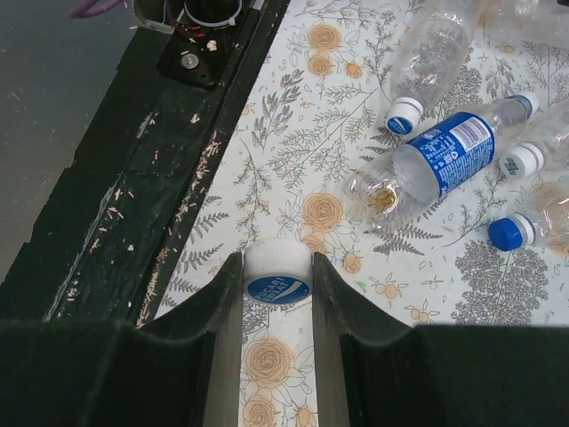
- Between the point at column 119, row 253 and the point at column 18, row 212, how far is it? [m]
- ~0.109 m
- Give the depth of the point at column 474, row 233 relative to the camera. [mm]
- ~344 mm
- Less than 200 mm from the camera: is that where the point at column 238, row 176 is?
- no
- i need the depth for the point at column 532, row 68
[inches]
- ~16.0 in
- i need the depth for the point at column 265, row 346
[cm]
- ~30.6 cm
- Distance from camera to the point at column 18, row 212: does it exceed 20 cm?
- yes
